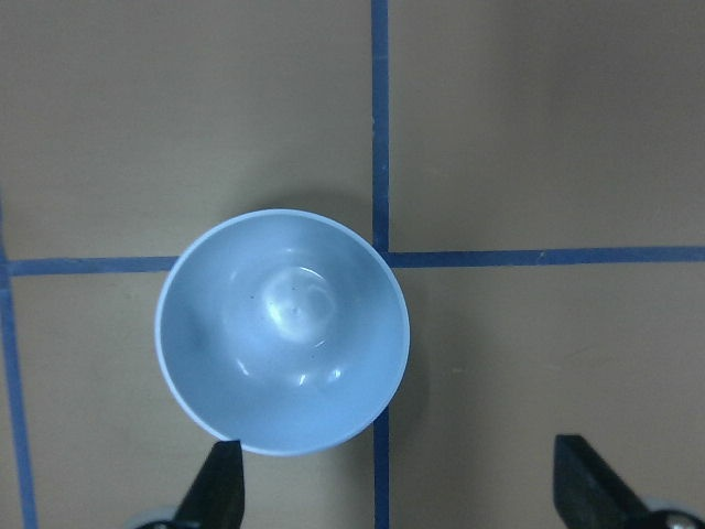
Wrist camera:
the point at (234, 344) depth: 32.5 centimeters
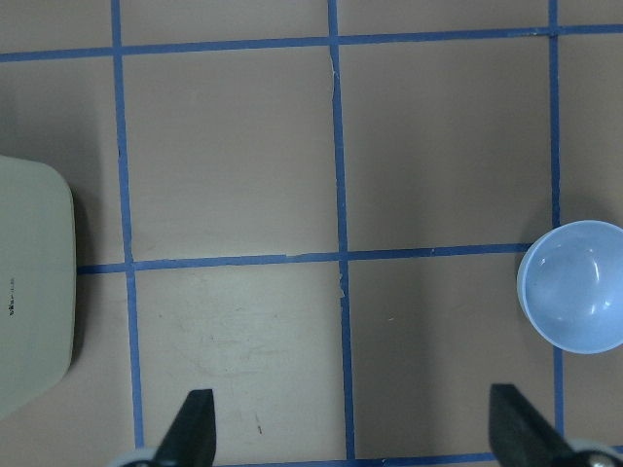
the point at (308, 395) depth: 53.2 centimeters
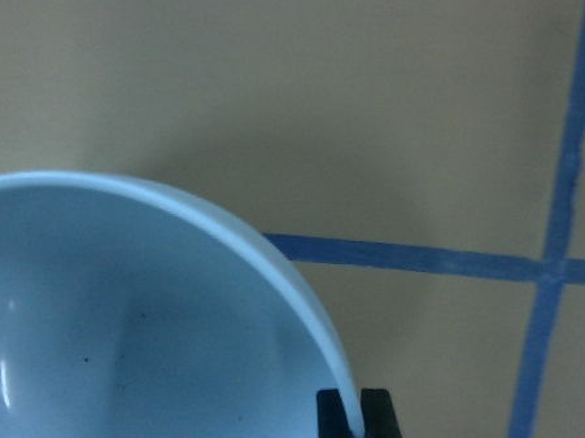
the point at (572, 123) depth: 22.3 centimeters
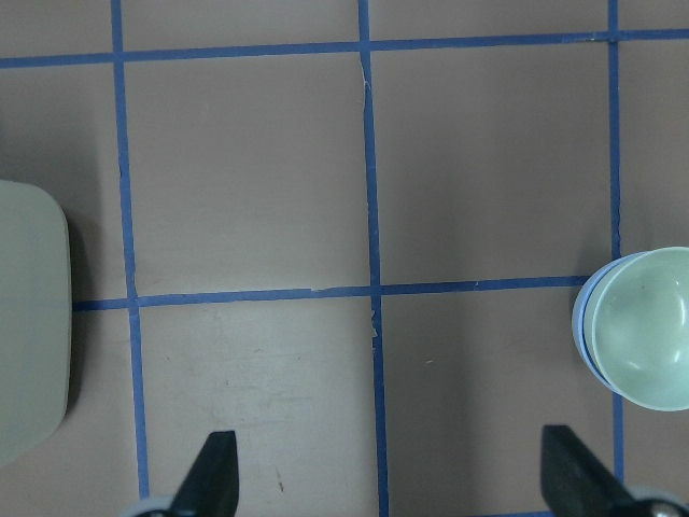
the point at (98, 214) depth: 49.0 centimeters
